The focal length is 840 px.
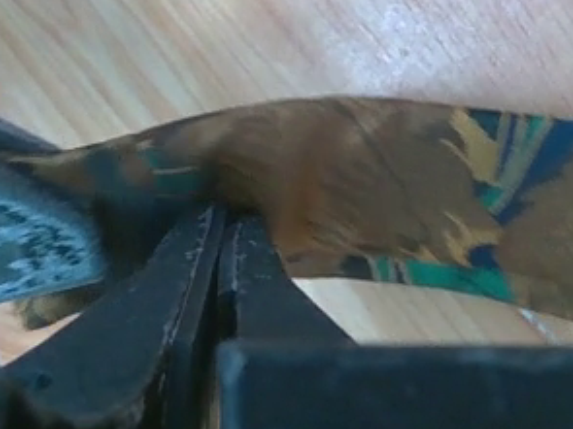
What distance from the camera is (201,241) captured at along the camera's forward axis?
123 mm

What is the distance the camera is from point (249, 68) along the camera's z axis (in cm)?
18.0

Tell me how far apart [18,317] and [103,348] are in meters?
0.145

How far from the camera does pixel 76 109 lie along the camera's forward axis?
200 millimetres

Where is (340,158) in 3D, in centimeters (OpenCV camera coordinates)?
(1.0, -1.0, 14.9)

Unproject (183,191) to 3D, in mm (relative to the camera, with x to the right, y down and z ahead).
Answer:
(-18, -4, 145)

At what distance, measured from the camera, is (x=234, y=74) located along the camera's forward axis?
182 millimetres

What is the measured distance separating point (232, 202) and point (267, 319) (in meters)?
0.056

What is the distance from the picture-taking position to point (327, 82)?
17.4 cm

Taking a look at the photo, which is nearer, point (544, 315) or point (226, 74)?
point (544, 315)

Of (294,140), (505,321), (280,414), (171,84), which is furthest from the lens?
(171,84)

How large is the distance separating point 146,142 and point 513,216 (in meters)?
0.066

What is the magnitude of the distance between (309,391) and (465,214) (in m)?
0.121

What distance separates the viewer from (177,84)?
188 millimetres

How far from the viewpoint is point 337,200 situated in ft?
0.498

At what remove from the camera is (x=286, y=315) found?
3.70 inches

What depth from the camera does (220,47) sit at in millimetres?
182

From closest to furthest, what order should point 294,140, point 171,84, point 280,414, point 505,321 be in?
point 280,414
point 294,140
point 505,321
point 171,84

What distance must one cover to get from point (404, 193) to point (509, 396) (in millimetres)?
118

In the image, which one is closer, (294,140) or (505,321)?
(294,140)

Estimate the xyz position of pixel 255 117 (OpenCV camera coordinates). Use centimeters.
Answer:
(-0.6, -1.7, 14.6)

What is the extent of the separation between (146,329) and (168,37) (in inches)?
4.36

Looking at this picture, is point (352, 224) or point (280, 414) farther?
point (352, 224)
